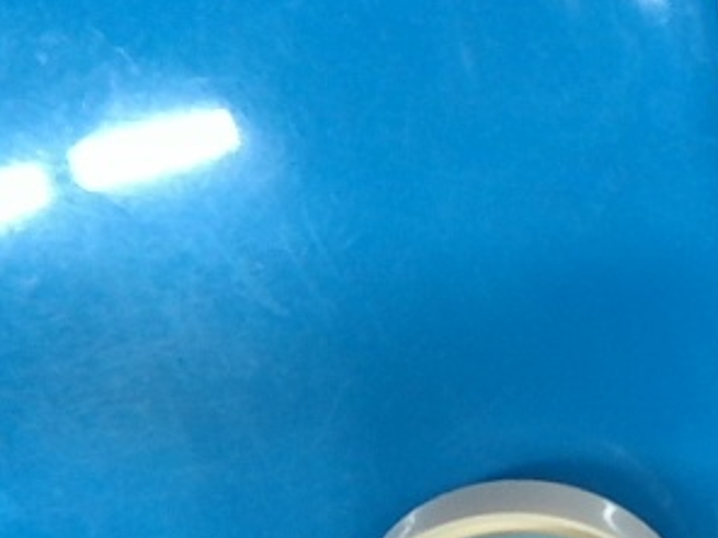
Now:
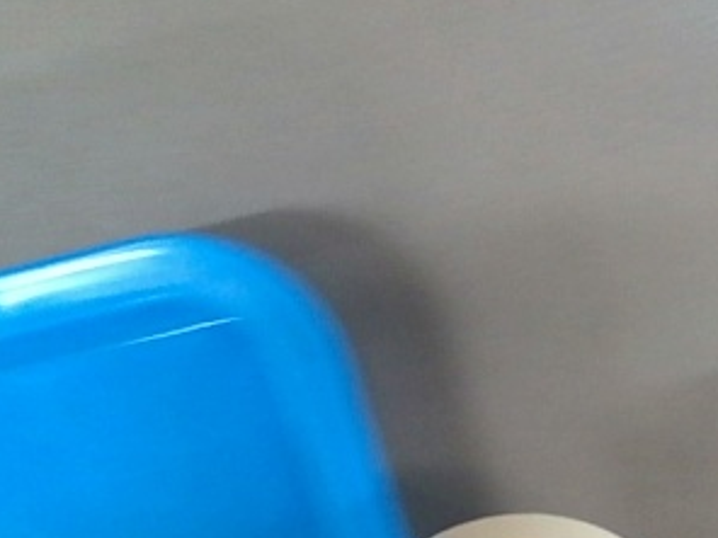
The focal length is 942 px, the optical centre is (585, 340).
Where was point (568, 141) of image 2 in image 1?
out of view
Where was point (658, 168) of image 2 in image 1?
out of view
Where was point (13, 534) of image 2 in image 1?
[192, 60]
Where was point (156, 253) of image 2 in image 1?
out of view
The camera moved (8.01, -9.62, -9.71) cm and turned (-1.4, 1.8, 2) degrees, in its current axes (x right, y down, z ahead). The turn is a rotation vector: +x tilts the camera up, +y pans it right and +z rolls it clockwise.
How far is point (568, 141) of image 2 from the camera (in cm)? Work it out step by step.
Match in image 1: out of view, so can't triangulate
Depth by eye ≈ 22.1 cm
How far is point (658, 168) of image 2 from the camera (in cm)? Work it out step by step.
Match in image 1: out of view, so can't triangulate
Depth by eye ≈ 22.2 cm
